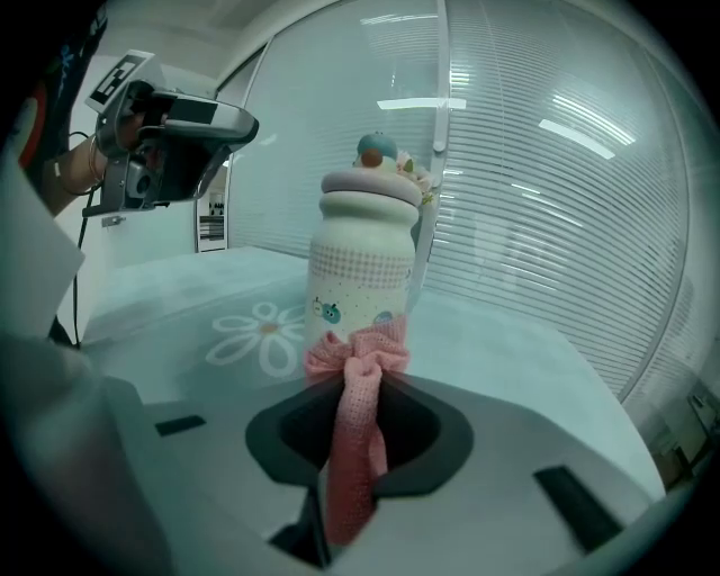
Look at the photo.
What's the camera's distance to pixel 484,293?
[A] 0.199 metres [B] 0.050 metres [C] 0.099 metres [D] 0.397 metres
[D]
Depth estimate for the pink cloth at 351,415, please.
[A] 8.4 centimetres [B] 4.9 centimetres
[A]
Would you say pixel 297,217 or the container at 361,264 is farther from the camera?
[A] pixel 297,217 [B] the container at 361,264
[A]
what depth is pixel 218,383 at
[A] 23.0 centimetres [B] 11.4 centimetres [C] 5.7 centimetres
[B]
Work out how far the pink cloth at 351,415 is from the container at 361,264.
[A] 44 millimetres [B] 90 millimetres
[B]
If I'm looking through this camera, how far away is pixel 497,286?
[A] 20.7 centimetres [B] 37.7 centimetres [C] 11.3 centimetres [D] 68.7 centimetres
[B]
